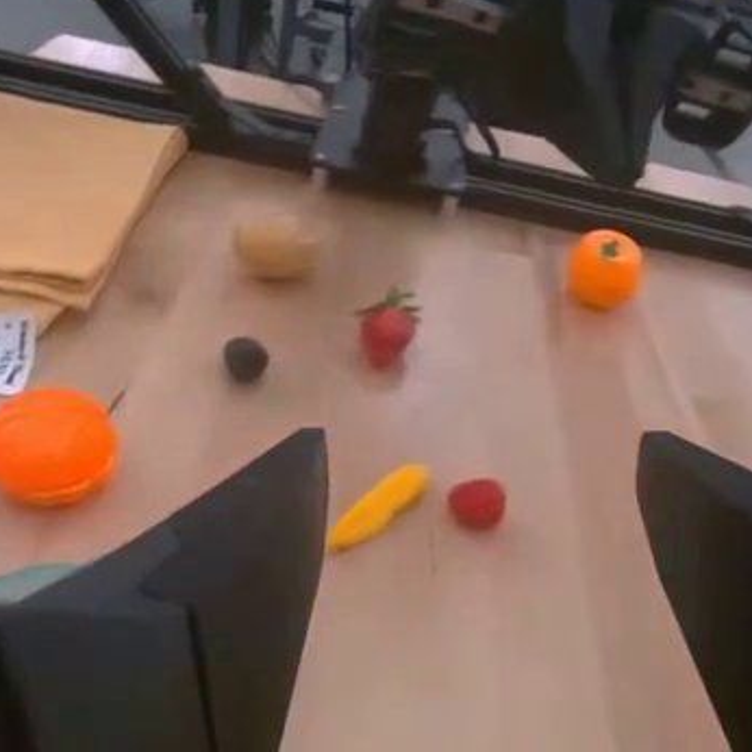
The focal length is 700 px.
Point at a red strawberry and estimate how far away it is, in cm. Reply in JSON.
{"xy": [390, 318], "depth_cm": 40.6}
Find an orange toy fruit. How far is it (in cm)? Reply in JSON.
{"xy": [51, 433], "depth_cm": 28.9}
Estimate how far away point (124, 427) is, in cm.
33.9
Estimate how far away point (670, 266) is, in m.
0.58
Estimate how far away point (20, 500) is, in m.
0.30
